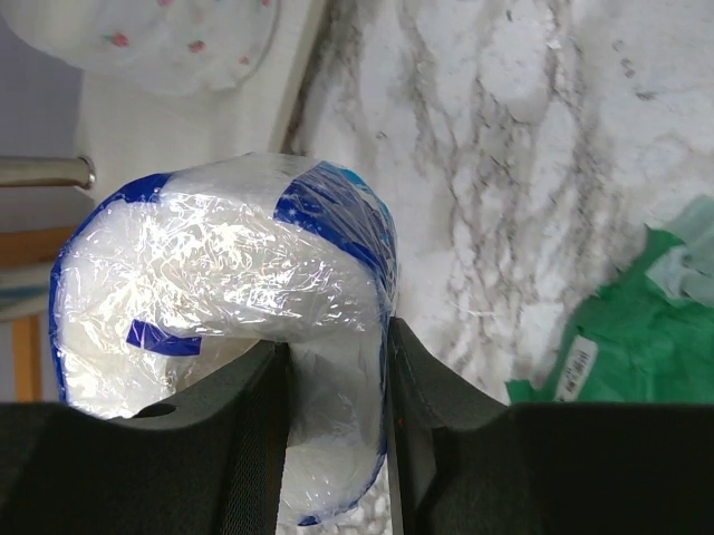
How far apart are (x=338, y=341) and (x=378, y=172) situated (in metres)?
0.252

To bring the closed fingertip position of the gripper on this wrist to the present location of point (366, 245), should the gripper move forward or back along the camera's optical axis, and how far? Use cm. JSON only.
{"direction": "back", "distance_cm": 2.6}

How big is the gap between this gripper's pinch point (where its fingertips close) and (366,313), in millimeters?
34

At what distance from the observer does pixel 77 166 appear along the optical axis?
0.377 meters

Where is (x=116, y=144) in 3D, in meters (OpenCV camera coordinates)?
(-0.209, -0.110, 0.369)

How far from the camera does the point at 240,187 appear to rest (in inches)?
4.67

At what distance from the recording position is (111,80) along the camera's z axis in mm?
359

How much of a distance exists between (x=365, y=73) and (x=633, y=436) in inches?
13.73

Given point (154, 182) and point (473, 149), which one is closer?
point (154, 182)

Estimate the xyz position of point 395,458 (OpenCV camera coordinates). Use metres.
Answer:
(0.009, 0.049, 0.116)

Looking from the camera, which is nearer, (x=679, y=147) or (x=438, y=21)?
(x=679, y=147)

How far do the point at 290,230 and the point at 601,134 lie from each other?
25.7 cm

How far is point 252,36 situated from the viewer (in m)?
0.277

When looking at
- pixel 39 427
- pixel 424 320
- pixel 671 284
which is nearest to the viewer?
pixel 39 427

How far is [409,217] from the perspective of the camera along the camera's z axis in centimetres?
34.7

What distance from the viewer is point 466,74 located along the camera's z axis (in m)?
0.309

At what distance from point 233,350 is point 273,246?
32 millimetres

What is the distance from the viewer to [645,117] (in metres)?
0.272

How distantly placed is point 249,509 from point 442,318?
0.926 ft

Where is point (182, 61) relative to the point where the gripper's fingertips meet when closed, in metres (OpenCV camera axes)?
(-0.098, -0.143, 0.106)

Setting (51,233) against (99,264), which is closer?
(99,264)

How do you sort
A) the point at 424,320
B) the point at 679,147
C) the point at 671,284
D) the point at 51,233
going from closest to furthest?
1. the point at 671,284
2. the point at 679,147
3. the point at 424,320
4. the point at 51,233

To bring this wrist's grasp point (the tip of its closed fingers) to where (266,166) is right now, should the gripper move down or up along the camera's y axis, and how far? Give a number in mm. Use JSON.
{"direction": "up", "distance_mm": 53}

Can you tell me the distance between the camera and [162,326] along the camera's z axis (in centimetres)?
12.0

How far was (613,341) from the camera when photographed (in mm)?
268

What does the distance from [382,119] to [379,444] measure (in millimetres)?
272

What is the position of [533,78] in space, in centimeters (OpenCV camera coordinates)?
(11.7, -13.2, 29.3)
